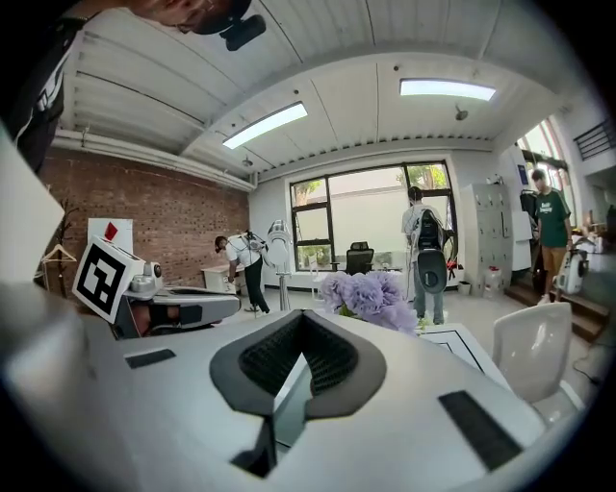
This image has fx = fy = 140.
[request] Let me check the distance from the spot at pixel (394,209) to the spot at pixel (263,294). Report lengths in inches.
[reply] Approximately 131.4in.
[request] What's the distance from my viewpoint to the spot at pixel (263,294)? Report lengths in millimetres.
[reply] Approximately 3076mm.
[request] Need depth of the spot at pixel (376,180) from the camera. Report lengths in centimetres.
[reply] Approximately 276.7cm.
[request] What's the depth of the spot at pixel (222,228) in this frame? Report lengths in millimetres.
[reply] Approximately 2842mm.
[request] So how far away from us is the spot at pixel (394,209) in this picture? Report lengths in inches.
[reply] Approximately 105.2in.
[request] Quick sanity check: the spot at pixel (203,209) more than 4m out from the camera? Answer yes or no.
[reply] No.
